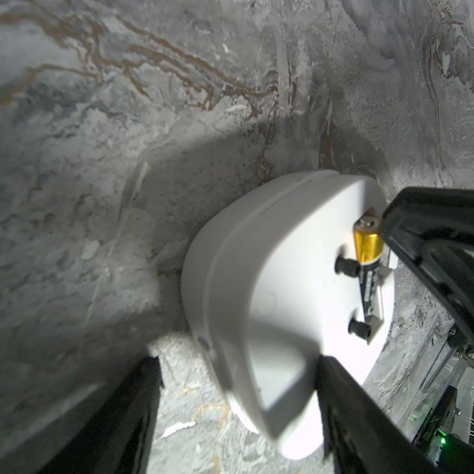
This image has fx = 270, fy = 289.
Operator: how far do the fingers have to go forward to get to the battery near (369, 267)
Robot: 2.1 cm in the pointing direction.
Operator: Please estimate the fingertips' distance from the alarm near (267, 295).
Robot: About 3.9 cm.
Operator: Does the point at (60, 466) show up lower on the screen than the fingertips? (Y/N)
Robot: Y.
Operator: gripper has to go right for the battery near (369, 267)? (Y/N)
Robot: Y
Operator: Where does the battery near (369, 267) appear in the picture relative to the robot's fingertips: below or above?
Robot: The battery near (369, 267) appears above the robot's fingertips in the picture.
